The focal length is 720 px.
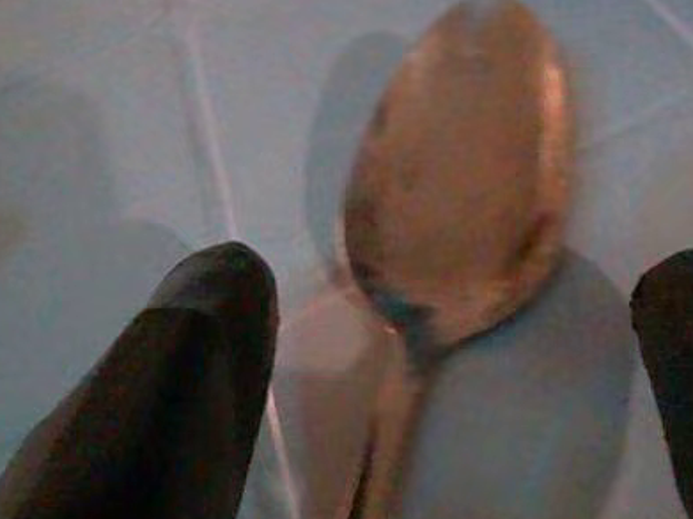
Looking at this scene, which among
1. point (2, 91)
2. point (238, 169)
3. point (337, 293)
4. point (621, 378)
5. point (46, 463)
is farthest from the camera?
point (2, 91)

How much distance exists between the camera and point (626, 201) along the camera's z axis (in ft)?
0.412

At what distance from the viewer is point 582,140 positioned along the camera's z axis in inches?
5.35

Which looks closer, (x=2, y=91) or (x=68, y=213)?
(x=68, y=213)

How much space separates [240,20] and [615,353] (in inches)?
5.58

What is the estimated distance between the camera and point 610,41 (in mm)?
153

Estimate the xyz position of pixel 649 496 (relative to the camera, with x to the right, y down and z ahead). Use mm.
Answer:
(41, 32, 95)

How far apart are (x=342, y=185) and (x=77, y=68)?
103 millimetres

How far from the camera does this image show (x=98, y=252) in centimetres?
15.3

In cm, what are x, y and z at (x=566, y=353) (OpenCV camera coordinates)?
(3.5, 1.5, 11.2)

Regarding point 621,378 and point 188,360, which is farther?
point 621,378

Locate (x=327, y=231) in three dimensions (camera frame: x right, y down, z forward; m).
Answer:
(-0.004, -0.005, 0.139)

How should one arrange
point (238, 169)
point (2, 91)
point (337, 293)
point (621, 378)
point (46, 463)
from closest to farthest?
point (46, 463) < point (621, 378) < point (337, 293) < point (238, 169) < point (2, 91)

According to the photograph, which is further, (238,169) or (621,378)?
(238,169)

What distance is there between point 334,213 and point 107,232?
50 millimetres

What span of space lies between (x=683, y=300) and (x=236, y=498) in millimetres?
61

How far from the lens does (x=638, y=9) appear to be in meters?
0.157

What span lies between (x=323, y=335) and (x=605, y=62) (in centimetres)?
8.5

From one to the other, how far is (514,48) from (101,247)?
9.5cm

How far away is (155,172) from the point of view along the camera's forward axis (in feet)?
0.543

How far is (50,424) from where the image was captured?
6.8 cm

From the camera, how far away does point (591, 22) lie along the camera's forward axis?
15.8 centimetres

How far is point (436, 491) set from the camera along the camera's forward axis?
0.105 m
